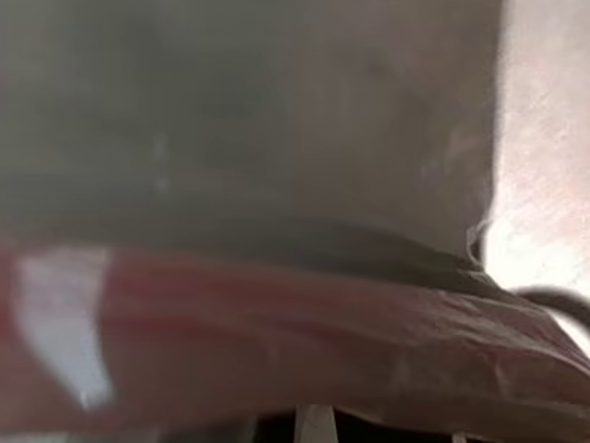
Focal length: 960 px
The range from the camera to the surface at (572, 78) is 0.39 meters.
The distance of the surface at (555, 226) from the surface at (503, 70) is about 0.07 meters.
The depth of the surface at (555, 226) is 0.39 meters.
